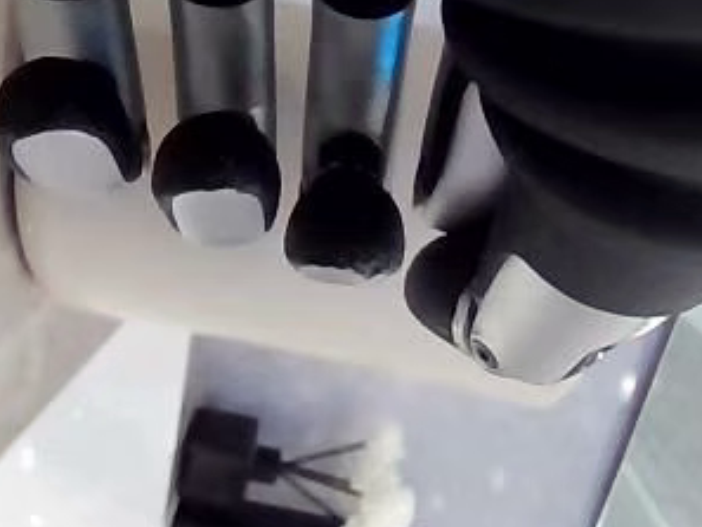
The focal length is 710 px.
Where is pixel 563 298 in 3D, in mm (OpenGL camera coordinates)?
(25, -4, -87)

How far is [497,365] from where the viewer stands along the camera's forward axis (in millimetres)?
107

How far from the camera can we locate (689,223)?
0.220 feet

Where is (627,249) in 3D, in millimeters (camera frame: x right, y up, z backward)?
(27, 1, -72)

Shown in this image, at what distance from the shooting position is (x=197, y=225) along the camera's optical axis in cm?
11.1

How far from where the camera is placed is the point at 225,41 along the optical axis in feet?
0.348

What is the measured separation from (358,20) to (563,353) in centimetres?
5.6

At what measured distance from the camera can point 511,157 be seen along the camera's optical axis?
0.074 metres

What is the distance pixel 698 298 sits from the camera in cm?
7.9

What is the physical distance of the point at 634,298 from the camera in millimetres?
81

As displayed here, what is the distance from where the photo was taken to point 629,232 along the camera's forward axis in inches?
2.74

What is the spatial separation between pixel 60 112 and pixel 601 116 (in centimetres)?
7.0

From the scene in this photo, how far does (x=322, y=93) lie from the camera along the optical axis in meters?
0.117

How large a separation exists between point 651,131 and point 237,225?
6.7 centimetres

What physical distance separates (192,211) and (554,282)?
2.13 inches

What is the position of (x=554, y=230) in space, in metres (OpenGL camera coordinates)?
(0.021, 0.003, -0.076)
